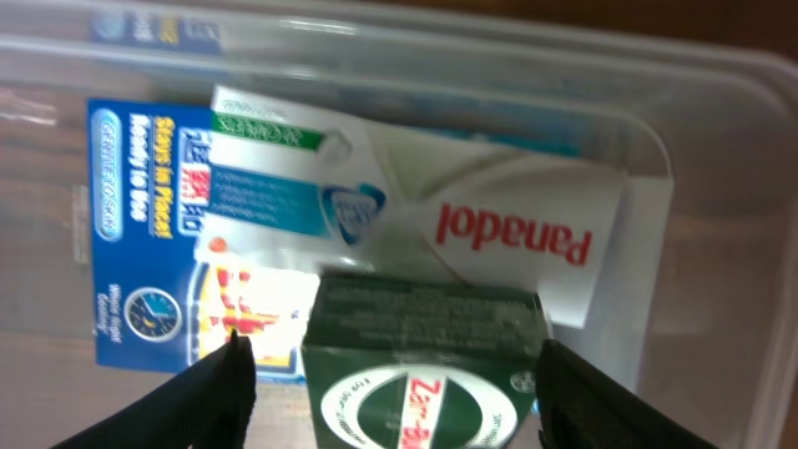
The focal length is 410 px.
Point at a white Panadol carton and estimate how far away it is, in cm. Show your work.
Position in the image: (347, 192)
Endpoints: (211, 173), (604, 254)
Span in the image = √((604 − 211)² + (254 − 173)²) = 401 px
Real span ≈ 11.4 cm
Depth = focal length × real span / span in the image = 410 × 11.4 / 401 = 11.7 cm
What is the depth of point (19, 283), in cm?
18.0
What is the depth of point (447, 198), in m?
0.11
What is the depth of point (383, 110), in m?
0.17
